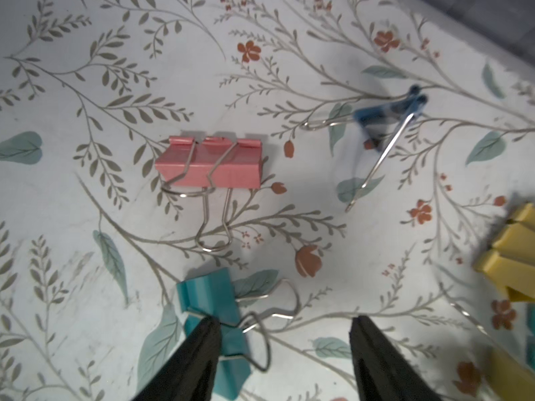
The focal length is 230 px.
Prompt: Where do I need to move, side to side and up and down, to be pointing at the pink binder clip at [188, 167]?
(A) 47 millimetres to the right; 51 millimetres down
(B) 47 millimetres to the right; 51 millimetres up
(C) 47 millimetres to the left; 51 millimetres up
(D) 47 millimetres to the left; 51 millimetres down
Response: C

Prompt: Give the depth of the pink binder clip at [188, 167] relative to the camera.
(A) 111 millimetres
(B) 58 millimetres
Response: A

